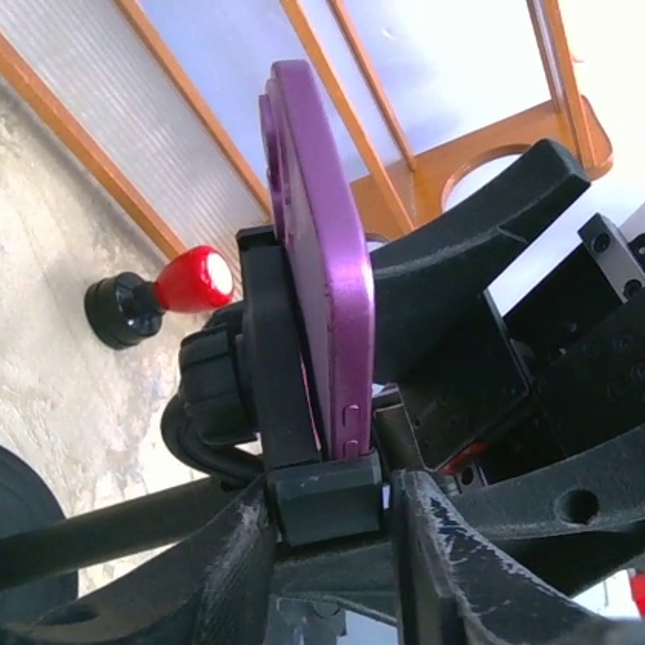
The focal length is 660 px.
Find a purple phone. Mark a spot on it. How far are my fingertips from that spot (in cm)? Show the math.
Where the fingertips would meet: at (346, 487), depth ≈ 14.8 cm
Purple phone: at (315, 211), depth ≈ 11.0 cm
Forward = object depth - fingertip depth = 11.0 - 14.8 = -3.8 cm
Right of the fingertips ≈ -0.3 cm
Down from the fingertips ≈ -5.2 cm
Straight-line distance = √(forward² + right² + down²) = √((-3.8)² + (-0.3)² + (-5.2)²) = 6.4 cm
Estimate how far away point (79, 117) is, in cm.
39.2
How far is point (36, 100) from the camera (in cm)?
34.4
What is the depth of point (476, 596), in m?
0.082
